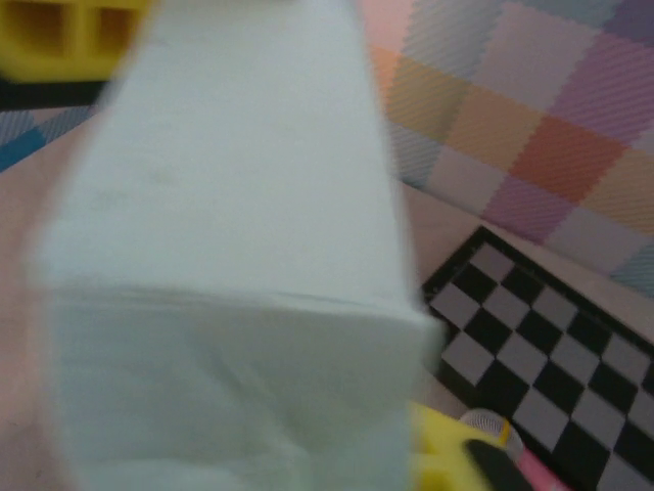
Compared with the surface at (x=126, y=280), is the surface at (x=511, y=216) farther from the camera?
yes
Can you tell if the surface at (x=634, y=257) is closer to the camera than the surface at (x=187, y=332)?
no
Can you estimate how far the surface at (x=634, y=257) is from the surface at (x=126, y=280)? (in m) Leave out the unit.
0.592
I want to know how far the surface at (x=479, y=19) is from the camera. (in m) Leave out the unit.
0.399
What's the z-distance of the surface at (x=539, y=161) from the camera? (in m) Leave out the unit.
0.465
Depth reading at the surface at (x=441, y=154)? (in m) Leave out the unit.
0.526
